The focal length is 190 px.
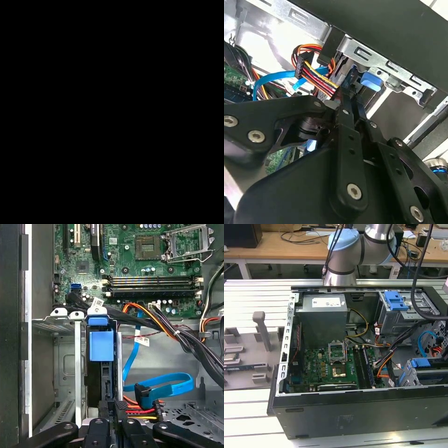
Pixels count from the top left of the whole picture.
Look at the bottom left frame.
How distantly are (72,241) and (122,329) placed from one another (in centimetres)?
16.6

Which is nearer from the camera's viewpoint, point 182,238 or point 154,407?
point 154,407

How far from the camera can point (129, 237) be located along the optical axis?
1.032ft

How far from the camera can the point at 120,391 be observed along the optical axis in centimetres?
17.2

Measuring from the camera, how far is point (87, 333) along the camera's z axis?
0.544ft

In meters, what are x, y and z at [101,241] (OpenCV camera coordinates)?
(-0.015, -0.131, 0.256)

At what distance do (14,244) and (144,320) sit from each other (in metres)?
0.17

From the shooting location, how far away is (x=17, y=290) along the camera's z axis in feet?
0.48

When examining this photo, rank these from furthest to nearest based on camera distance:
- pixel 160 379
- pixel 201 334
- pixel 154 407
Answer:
pixel 201 334, pixel 160 379, pixel 154 407

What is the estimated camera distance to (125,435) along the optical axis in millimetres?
102

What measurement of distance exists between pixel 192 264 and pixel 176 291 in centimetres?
7.0

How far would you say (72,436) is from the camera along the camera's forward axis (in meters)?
0.10

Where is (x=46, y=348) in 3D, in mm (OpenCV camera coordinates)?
(-96, 18, 262)

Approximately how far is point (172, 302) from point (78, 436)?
0.26 metres

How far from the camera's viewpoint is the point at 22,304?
5.85 inches

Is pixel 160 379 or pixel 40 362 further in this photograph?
pixel 40 362

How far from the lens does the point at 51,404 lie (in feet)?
0.90
